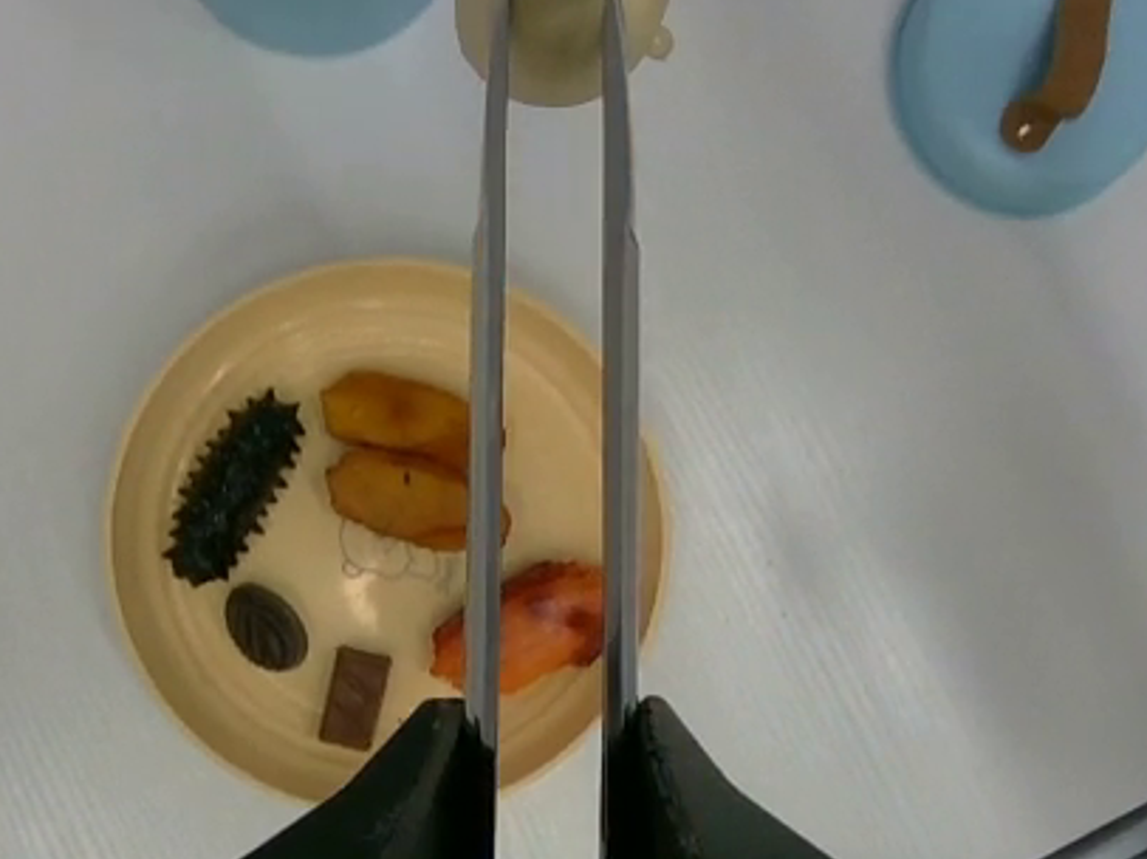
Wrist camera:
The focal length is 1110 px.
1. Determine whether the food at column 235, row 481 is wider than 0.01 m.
yes
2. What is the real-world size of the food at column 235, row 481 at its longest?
0.073 m
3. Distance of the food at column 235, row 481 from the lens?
0.388 m
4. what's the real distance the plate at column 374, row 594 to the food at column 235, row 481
0.066 m
